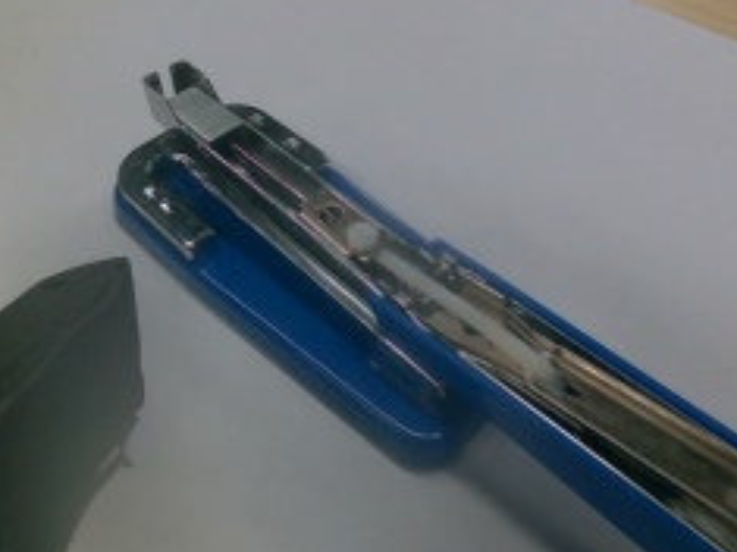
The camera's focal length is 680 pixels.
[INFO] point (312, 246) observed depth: 7 inches
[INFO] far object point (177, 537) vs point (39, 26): point (39, 26)
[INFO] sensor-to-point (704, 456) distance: 5 inches
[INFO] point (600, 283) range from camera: 8 inches
